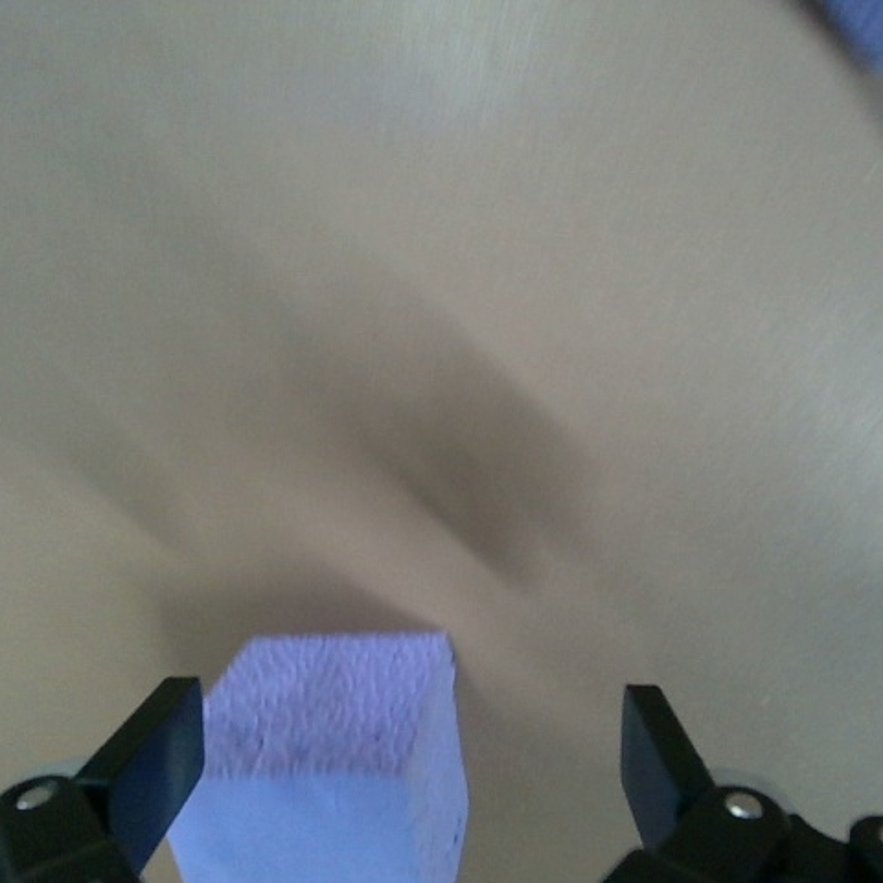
For the fingertips to meet the purple block near 332,780, what sideways, vertical and forward/back shift is required? No need to be exact.

2 centimeters to the left, 0 centimeters down, 2 centimeters back

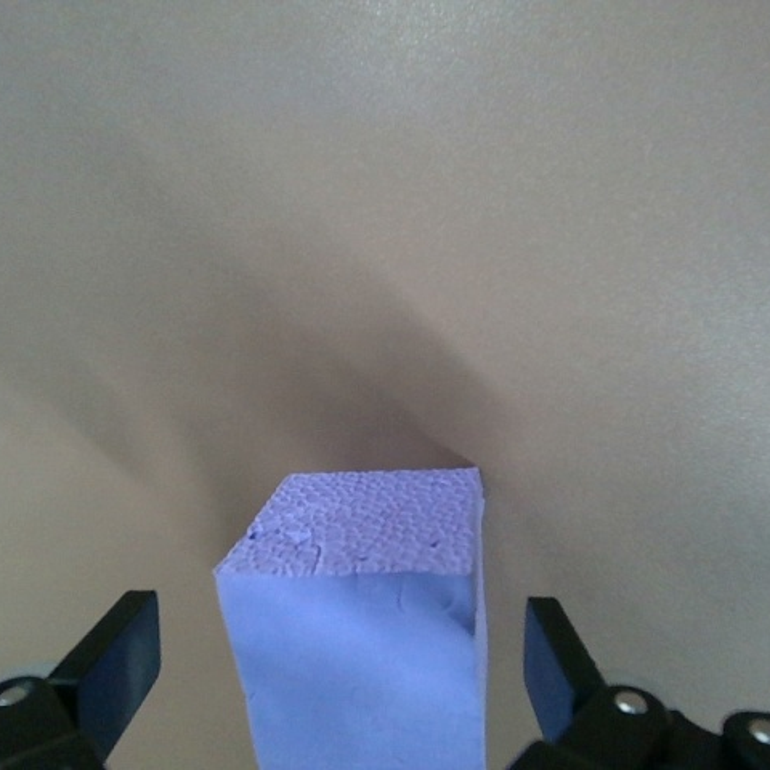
For the fingertips to meet the purple block near 350,586, what sideways, vertical and forward/back shift is required? No need to be exact.

0 centimeters to the right, 3 centimeters up, 3 centimeters back

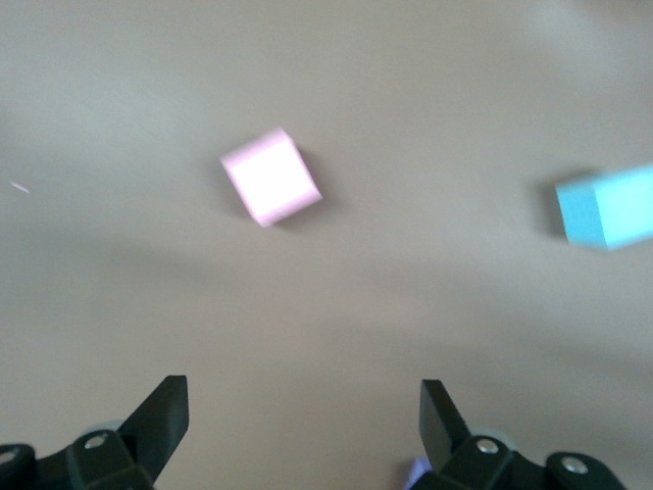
For the fingertips to meet the light blue block near 606,209, what sideways, vertical and forward/back shift is required? No need to be exact.

26 centimeters to the right, 8 centimeters up, 19 centimeters forward

